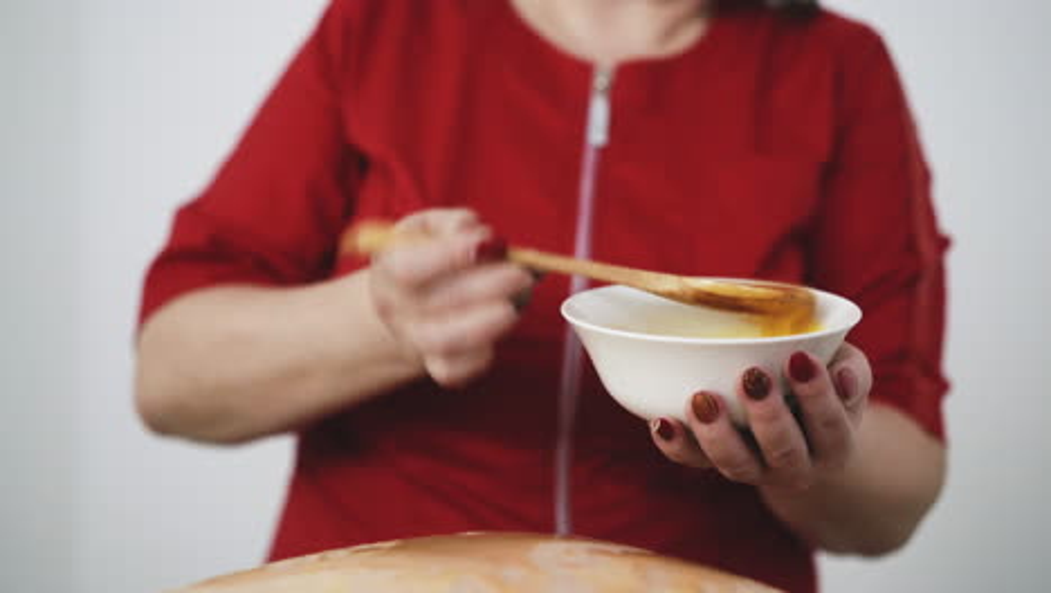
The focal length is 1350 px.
- Can you tell how far the wooden spoon is from the camera? (in inches)
= 25.2
- Please, the length of the wooden spoon? (in inches)
= 8.8
- how far away is the zipper on red top from the camera in this shot
(in inches)
= 33.7
